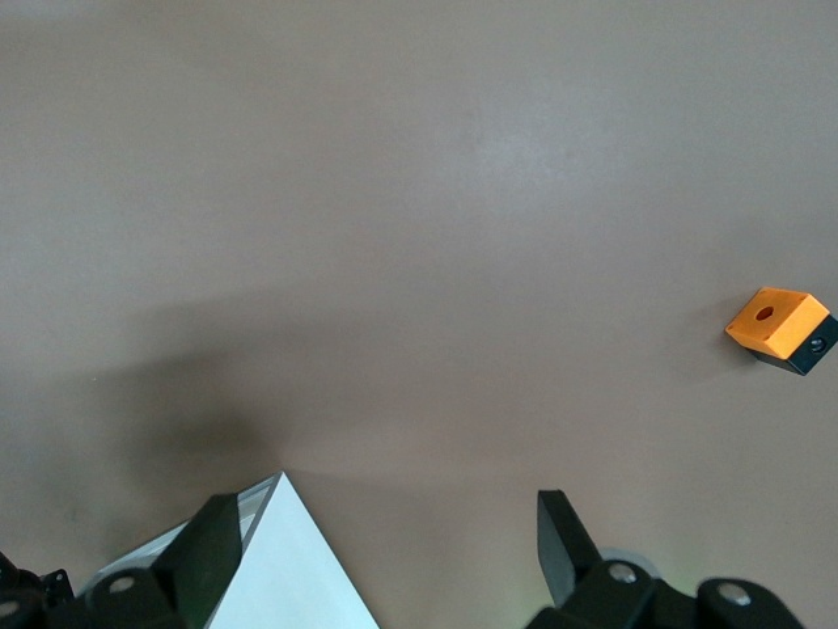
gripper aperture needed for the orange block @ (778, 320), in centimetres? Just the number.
8.1

